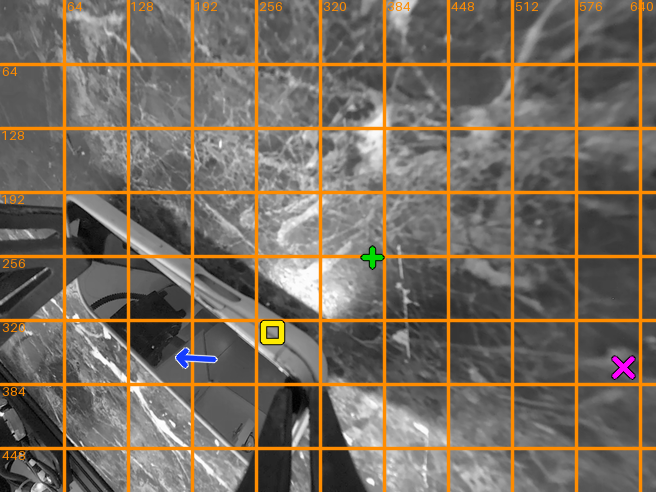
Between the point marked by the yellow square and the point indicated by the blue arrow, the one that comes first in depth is the point marked by the yellow square.
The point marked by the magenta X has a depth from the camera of 7 cm.
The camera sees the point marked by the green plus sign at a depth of 9 cm.
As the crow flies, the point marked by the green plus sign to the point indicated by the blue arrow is 11 cm.
